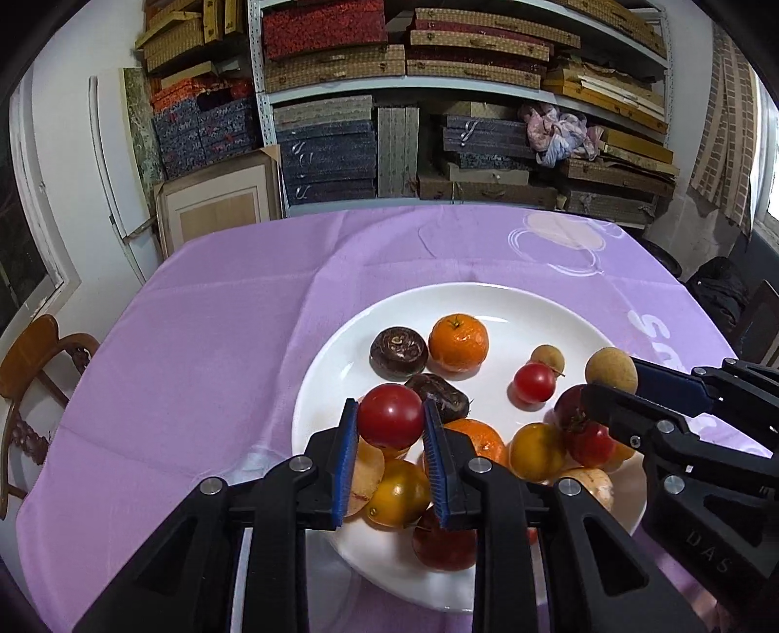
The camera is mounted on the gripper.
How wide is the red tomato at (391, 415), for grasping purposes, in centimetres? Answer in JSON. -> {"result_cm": 2.6}
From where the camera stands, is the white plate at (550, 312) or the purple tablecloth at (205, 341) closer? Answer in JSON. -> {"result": "white plate"}
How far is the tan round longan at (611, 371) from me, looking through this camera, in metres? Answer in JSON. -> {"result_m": 0.107}
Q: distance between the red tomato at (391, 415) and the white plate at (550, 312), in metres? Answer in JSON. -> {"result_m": 0.207}
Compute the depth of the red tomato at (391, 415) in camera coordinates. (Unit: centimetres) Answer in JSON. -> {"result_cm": 10.8}
